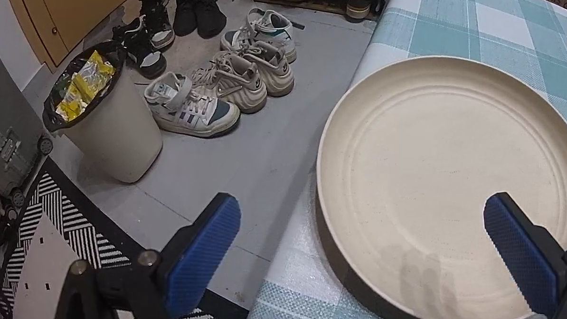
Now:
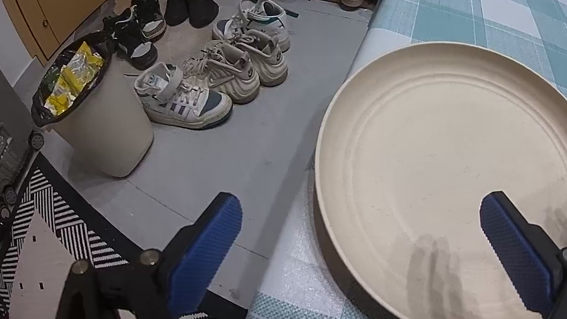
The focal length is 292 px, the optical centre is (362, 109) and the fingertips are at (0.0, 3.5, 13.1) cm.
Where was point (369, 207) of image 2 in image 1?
[366, 206]
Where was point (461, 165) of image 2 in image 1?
[452, 169]
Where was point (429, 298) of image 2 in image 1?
[420, 289]
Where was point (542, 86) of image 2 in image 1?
[532, 97]
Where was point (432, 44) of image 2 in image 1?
[427, 58]
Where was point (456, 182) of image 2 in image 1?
[447, 184]
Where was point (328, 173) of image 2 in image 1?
[328, 176]
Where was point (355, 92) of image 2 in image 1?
[355, 102]
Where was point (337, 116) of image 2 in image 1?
[338, 124]
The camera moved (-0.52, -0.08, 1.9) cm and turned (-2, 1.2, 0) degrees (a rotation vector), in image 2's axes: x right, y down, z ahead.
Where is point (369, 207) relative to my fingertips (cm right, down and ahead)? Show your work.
Same point in image 1: (366, 206)
Lens distortion: small
Corrected for the turn = (366, 206) rotated by (2, -1.2, 0) degrees = (360, 195)
Disparity in y = 195 - 207 = -12 px
Pixels from centre = 195 - 109 = 86 px
Depth = (focal length * move down - pixels from centre * move ahead) / disparity = (292 * (-0.08) - 86 * 1.9) / (-12) = (-23.36 - 163.4) / (-12) = -186.76 / (-12) = 15.6 cm
Right of the camera ~ 0.4 cm
Down from the camera ~ 5.4 cm
From the fingertips = (right, down, depth) - fingertips = (0.4, 5.4, 15.6) - (0.0, 3.5, 13.1) = (0.4, 1.9, 2.5) cm
Between the fingers? no
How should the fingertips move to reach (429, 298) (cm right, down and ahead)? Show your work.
Same point in image 1: (420, 289)
Lens distortion: too large to triangulate
Estimated depth ~ 11.7 cm
Right of the camera ~ 3.2 cm
Down from the camera ~ 9.2 cm
From the fingertips = (right, down, depth) - fingertips = (3.2, 9.2, 11.7) - (0.0, 3.5, 13.1) = (3.2, 5.7, -1.4) cm
Between the fingers? no
